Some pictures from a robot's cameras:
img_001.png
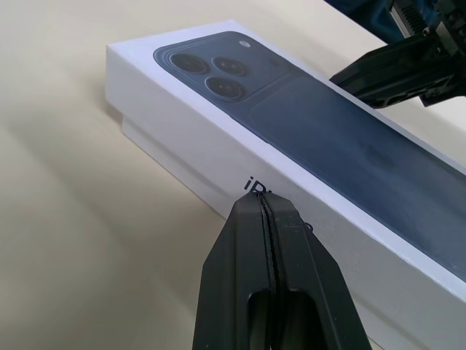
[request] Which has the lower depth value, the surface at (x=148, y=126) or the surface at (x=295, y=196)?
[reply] The surface at (x=295, y=196)
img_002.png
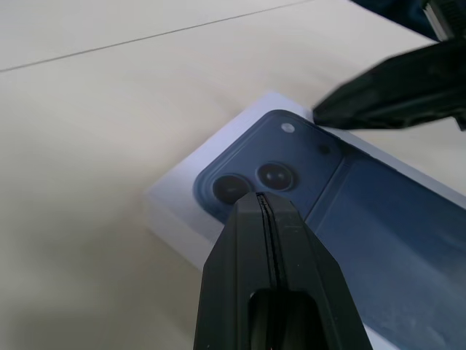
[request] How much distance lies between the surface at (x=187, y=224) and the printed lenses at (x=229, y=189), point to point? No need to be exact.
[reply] 2 cm
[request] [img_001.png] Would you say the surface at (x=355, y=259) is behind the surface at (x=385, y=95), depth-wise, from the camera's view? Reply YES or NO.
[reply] NO
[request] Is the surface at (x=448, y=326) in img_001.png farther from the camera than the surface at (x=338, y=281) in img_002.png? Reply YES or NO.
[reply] YES
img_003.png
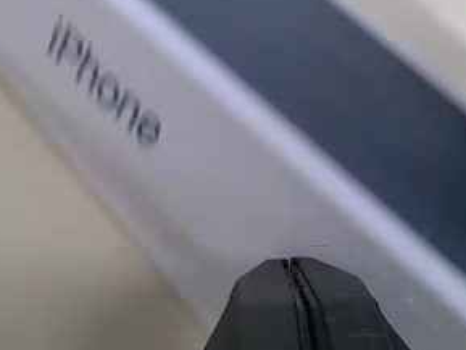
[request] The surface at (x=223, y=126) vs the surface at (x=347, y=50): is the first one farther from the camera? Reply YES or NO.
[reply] NO
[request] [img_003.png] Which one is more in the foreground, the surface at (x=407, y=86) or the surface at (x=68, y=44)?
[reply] The surface at (x=68, y=44)
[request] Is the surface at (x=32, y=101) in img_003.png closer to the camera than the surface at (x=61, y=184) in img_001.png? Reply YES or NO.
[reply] NO
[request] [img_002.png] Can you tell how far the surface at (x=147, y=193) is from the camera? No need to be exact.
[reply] 11 cm
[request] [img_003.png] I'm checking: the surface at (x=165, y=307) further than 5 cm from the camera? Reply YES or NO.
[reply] YES
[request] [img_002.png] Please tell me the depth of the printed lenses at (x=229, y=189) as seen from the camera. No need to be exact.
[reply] 11 cm
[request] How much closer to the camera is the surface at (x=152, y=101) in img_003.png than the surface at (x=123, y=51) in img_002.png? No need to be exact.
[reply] 9 cm
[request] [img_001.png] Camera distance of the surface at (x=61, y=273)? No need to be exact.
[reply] 9 cm
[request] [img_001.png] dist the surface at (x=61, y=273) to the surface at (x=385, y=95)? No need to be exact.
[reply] 17 cm
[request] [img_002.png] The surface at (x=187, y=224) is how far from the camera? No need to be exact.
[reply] 10 cm
